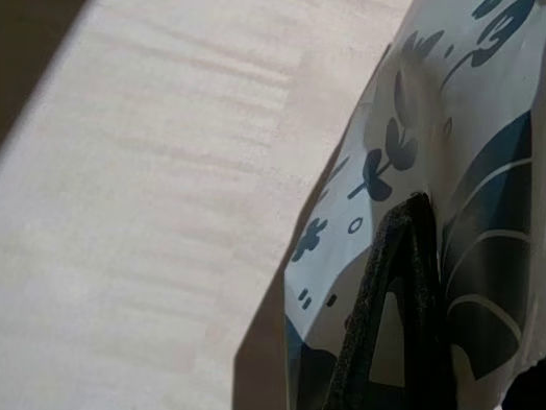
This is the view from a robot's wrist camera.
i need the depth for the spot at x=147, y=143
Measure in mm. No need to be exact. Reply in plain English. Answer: Maybe 239 mm.
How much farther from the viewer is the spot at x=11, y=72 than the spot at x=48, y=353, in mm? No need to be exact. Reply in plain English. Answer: Roughly 37 mm farther from the camera.
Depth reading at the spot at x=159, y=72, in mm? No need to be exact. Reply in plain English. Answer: The spot at x=159, y=72 sits about 252 mm away.
